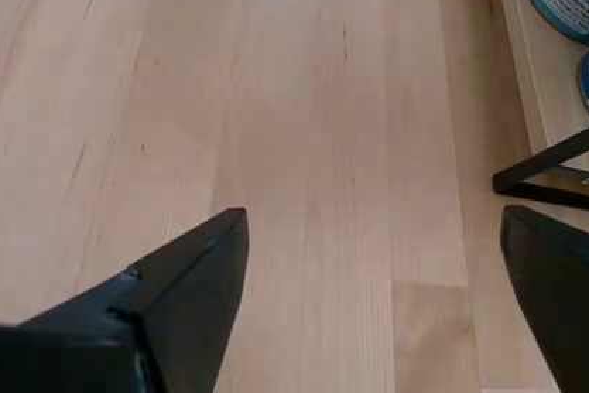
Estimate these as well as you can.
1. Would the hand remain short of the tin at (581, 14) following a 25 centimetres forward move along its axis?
nope
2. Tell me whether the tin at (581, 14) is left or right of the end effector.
That's right.
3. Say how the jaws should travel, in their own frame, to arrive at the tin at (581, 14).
It's 14.2 centimetres right, 3.4 centimetres up and 19.6 centimetres forward.
